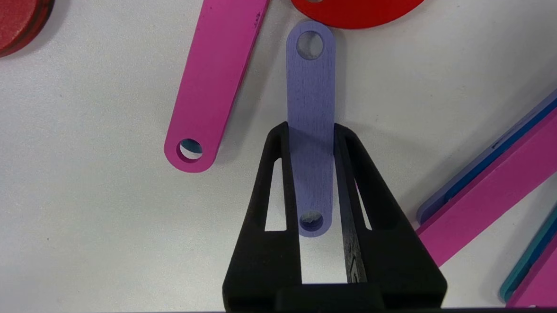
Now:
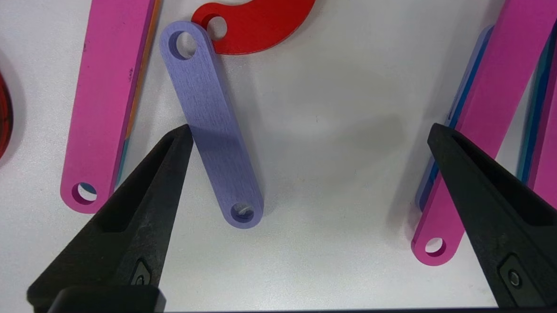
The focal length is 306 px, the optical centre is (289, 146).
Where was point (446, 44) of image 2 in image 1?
[530, 87]
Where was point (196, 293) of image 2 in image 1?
[191, 250]
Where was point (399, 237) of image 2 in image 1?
hidden
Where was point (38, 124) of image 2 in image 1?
[80, 22]
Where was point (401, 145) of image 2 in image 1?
[446, 170]
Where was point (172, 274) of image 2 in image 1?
[173, 225]
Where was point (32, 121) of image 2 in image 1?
[74, 17]
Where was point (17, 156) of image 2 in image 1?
[45, 50]
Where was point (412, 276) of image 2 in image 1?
hidden
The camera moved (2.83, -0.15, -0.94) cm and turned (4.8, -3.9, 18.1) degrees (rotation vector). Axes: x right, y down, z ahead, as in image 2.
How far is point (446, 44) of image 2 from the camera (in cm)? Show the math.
In image 1: (530, 87)
Lens distortion: small
Without the rotation = (530, 87) rotated by (-4.8, 3.9, -18.1) degrees = (531, 33)
Disparity in x = 531 - 446 = 85 px
Pixels from centre = 531 - 289 = 242 px
Depth = (focal length × move right - pixels from centre × move ahead) / disparity = (306 × 2.83 - 242 × (-0.94)) / 85 = (865.98 - (-227.48)) / 85 = 1093.46 / 85 = 12.9 cm
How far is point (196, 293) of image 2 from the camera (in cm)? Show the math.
In image 1: (191, 250)
Lens distortion: small
Without the rotation = (191, 250) rotated by (-4.8, 3.9, -18.1) degrees = (252, 300)
Disparity in x = 252 - 196 = 56 px
Pixels from centre = 252 - 289 = -37 px
Depth = (focal length × move right - pixels from centre × move ahead) / disparity = (306 × 2.83 - (-37) × (-0.94)) / 56 = (865.98 - 34.78) / 56 = 831.2 / 56 = 14.8 cm
